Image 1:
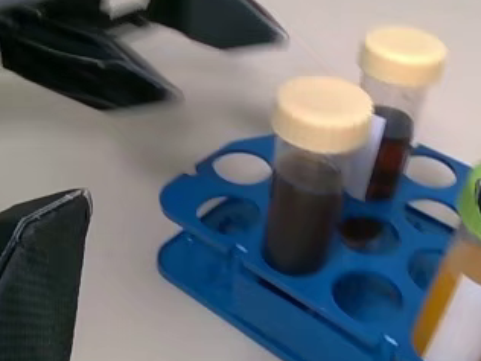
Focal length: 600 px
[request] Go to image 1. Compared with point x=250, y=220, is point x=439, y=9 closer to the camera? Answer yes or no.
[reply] no
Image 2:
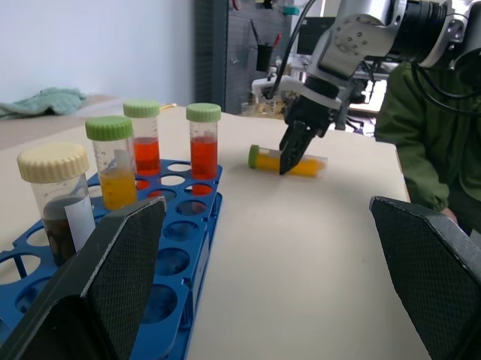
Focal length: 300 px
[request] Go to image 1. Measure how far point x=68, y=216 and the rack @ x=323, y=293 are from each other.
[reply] 141 millimeters
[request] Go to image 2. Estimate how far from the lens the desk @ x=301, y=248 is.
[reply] 290 millimeters
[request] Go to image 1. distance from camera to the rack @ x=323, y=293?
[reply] 218 millimeters
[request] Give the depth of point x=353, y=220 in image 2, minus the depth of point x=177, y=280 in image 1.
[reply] 67 millimeters
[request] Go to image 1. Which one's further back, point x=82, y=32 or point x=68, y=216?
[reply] point x=82, y=32
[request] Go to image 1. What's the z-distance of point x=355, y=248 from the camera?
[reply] 242 millimeters
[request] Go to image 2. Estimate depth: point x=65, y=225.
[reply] 179 millimeters
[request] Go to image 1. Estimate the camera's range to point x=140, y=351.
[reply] 254 millimeters
